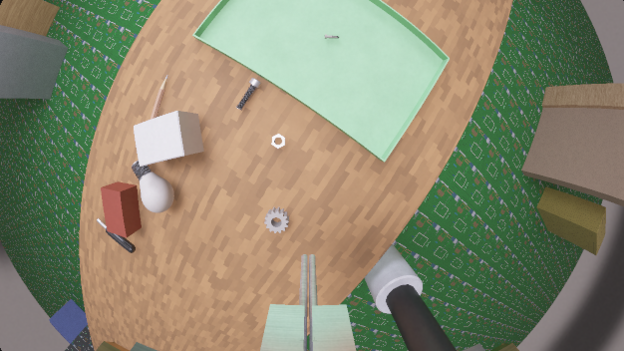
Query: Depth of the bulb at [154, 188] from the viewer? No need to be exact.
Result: about 0.24 m
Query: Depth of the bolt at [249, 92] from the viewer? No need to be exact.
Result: about 0.26 m
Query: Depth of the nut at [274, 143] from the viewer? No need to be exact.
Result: about 0.28 m
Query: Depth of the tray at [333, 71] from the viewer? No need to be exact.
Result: about 0.27 m
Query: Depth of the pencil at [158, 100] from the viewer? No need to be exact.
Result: about 0.25 m
